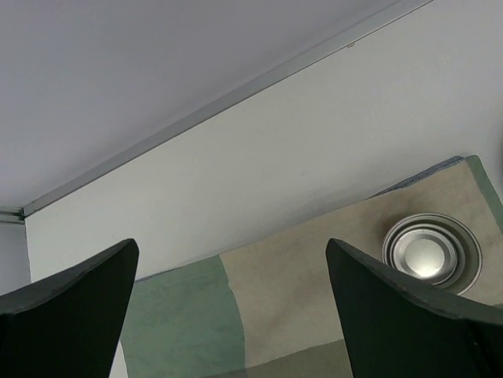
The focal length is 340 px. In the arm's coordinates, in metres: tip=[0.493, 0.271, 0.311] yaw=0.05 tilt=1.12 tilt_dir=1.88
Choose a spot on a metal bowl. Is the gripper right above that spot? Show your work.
Metal bowl: at (429, 246)
Going straight down, the gripper lands at: (343, 262)
Gap right in the image ≈ 0.092 m
Gap up in the image ≈ 0.015 m
Image right, in the arm's axes = (cos(yaw), sin(yaw)) = (cos(0.05), sin(0.05)) = (0.999, 0.050)
Image up, in the arm's axes = (-sin(yaw), cos(yaw)) = (-0.050, 0.999)
Move = gap right × image right + gap up × image up = 0.092 × (0.999, 0.050) + 0.015 × (-0.050, 0.999) = (0.091, 0.020) m
Target = tip + move = (0.493, 0.271) + (0.091, 0.020) = (0.584, 0.291) m
Length of the move = √(0.091² + 0.020²) = 0.093 m
Lined up (within 0.02 m)? 0.093 ≥ 0.02, so no
